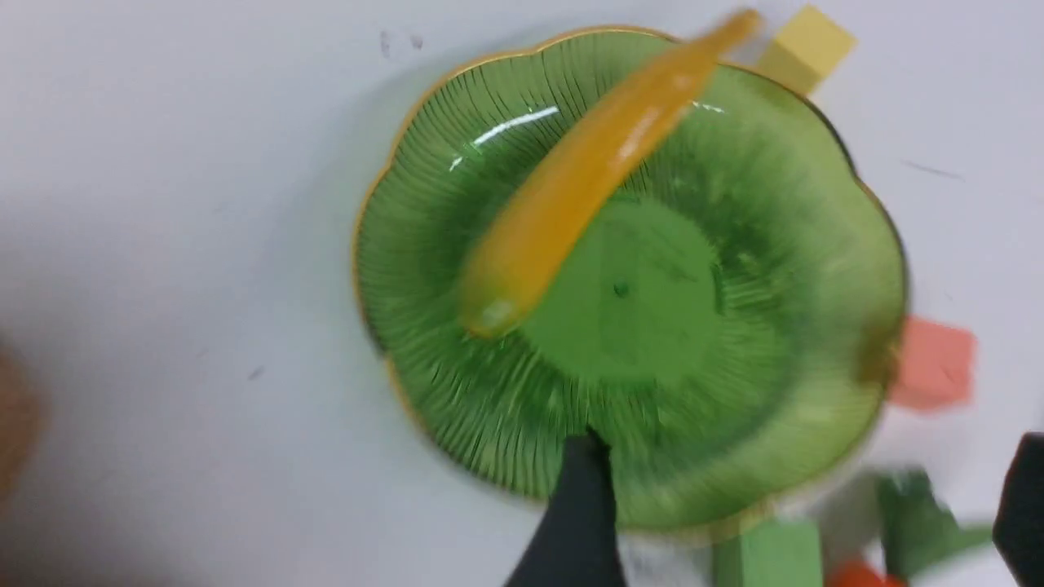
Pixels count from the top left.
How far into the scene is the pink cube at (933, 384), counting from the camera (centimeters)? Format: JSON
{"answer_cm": 32.8}

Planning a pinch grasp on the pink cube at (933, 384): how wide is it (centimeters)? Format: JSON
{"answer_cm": 3.5}

